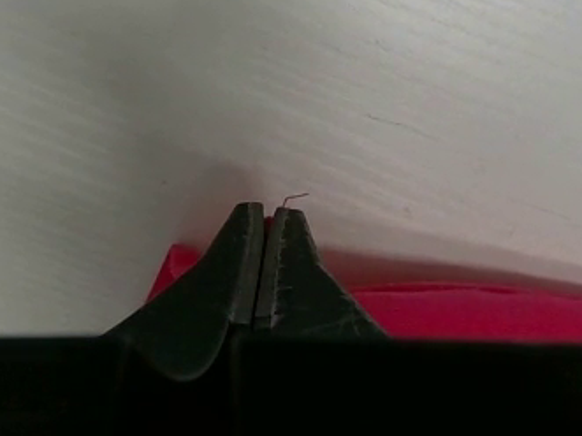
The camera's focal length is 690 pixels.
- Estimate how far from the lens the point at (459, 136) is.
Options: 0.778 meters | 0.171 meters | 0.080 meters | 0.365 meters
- 0.171 meters
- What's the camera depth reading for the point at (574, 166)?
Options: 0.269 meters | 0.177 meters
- 0.177 meters
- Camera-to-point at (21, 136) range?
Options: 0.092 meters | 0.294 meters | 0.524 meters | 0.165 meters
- 0.165 meters
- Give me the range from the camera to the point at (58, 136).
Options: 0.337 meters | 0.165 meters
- 0.165 meters
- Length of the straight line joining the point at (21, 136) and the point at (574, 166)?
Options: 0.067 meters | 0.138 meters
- 0.138 meters
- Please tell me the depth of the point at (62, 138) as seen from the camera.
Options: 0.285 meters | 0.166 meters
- 0.166 meters
